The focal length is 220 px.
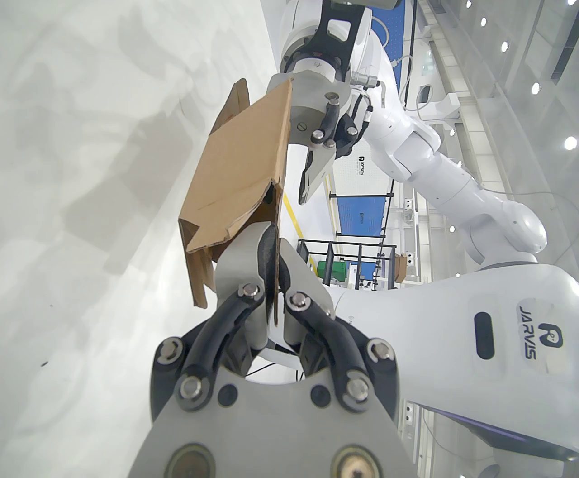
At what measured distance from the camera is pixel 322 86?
0.17m

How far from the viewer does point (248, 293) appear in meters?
0.09

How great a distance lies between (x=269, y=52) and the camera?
1.464 ft

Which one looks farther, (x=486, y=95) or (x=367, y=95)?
(x=486, y=95)

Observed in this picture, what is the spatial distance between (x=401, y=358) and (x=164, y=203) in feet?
1.49

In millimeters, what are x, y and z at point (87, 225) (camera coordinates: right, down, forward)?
(-154, -14, 170)

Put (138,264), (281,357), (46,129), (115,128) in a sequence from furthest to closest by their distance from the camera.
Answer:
(281,357), (138,264), (115,128), (46,129)

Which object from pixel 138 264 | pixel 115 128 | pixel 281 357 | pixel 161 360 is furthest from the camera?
pixel 281 357

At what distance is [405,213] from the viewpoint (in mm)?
4906

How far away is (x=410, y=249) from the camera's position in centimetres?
486.4

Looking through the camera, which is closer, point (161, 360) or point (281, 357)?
point (161, 360)

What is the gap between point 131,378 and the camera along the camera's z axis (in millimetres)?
211

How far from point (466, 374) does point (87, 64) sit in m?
0.57

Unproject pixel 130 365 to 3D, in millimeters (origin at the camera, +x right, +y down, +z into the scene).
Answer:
(-148, 123, 210)

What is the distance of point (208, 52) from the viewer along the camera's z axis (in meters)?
0.28

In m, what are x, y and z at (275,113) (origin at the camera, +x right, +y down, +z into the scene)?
(-0.001, -0.081, 0.134)

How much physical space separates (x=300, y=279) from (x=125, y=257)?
186 millimetres

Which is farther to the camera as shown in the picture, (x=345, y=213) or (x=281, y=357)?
(x=345, y=213)

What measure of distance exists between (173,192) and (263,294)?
0.22 metres

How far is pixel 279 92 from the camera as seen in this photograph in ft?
0.47

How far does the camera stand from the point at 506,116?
358.8 cm

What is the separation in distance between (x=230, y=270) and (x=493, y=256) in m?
0.56

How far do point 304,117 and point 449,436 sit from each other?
19.025ft
